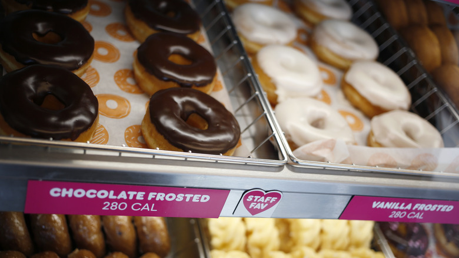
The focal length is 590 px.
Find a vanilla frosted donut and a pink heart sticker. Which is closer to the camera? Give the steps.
Vanilla frosted donut: at (311, 122), depth ≈ 67.9 cm
Pink heart sticker: at (260, 200), depth ≈ 50.7 cm
Compare the depths: 50.7 < 67.9
Closer to the camera: pink heart sticker
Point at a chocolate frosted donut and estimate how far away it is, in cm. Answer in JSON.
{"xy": [179, 128], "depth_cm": 53.5}
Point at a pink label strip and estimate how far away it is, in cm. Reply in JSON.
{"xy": [123, 199], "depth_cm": 46.8}
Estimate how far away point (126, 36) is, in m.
0.69
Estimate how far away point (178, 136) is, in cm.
52.8
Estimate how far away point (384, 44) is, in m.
0.83
